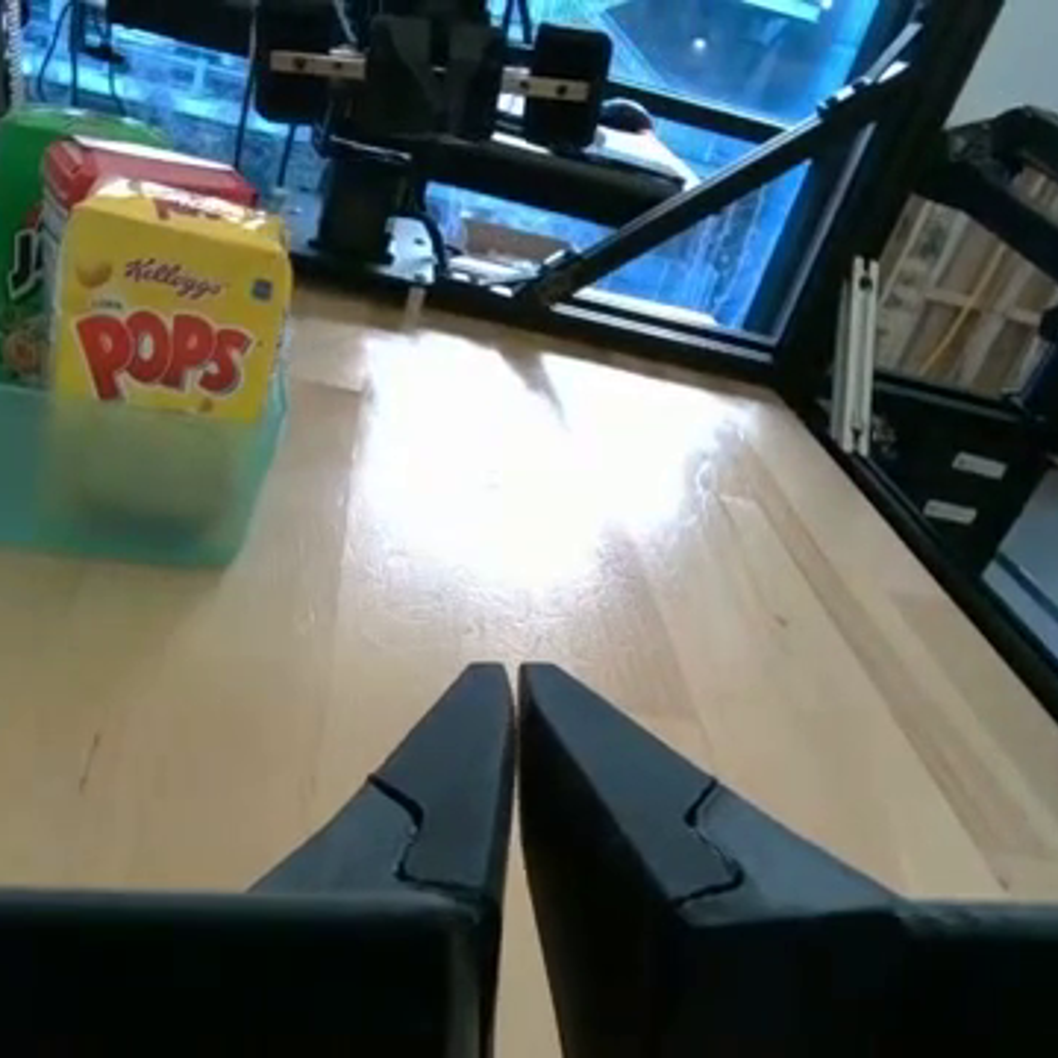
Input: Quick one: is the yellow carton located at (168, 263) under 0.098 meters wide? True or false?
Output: True.
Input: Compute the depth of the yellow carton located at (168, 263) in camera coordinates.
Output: 0.318 meters.
